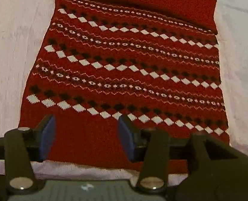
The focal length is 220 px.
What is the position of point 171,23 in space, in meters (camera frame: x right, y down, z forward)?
(0.116, -0.177, 0.500)

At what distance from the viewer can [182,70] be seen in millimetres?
456

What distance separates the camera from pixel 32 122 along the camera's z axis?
1.108 feet

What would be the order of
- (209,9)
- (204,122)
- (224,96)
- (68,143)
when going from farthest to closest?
(209,9)
(224,96)
(204,122)
(68,143)

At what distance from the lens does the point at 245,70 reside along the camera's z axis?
21.03 inches

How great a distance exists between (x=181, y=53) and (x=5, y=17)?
38.2 cm

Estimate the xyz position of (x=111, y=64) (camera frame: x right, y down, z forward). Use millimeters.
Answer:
(-23, -68, 419)

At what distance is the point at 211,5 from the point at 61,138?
534 millimetres

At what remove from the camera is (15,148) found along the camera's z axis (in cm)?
8.1

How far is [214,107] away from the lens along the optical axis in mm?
447

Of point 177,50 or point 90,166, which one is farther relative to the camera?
point 177,50

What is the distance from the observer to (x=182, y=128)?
0.41 metres

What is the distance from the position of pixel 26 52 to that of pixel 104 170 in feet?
0.83

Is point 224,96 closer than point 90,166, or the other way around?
point 90,166

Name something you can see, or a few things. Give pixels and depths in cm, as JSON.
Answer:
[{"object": "red patterned sweater", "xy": [121, 54], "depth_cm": 43.1}]

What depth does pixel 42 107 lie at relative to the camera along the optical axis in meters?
0.35

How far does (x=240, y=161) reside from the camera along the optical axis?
7.4 centimetres

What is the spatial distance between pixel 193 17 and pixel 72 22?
11.71 inches
